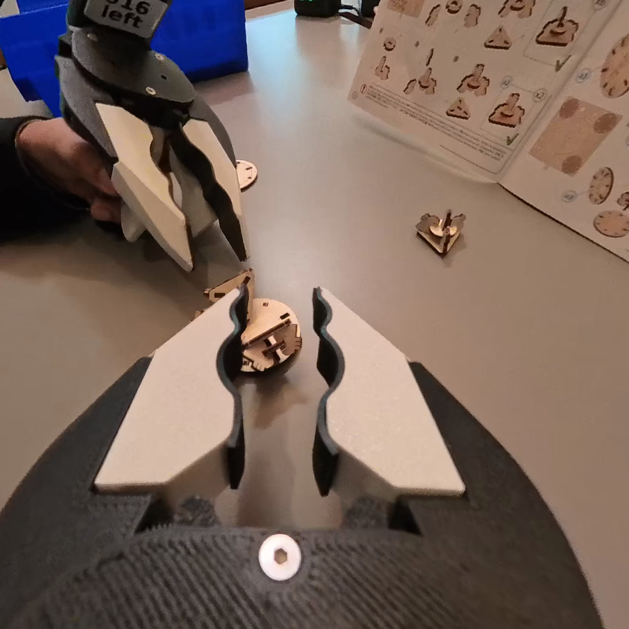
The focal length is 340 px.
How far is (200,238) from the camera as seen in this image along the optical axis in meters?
0.268

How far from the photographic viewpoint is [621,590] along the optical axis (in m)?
0.138

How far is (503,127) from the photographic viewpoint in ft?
0.906

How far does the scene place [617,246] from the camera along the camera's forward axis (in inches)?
9.44

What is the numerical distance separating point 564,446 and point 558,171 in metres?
0.190

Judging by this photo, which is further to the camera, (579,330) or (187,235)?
(579,330)

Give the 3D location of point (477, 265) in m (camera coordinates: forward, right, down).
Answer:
(0.240, 0.106, -0.032)

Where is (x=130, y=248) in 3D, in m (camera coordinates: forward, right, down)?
(0.263, -0.150, -0.053)

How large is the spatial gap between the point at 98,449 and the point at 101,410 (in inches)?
0.44

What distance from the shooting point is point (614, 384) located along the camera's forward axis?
0.187 meters

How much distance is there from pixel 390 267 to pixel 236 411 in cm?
18.7

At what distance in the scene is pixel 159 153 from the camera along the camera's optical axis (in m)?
0.228

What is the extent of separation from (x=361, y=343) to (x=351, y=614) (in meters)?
0.065

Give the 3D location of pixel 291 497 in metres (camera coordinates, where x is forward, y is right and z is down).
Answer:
(0.156, -0.012, 0.084)

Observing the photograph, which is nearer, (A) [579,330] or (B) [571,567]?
(B) [571,567]

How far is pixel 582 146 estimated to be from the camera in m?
0.244

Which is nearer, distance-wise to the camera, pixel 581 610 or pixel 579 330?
pixel 581 610

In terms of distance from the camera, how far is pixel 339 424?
2.97 inches

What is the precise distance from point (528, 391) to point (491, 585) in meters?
0.160

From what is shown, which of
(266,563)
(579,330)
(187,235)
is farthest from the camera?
(579,330)

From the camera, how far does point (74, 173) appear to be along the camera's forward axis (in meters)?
0.237

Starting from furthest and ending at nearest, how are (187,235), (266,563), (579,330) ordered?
(579,330) > (187,235) > (266,563)

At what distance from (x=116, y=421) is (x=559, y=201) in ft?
0.989
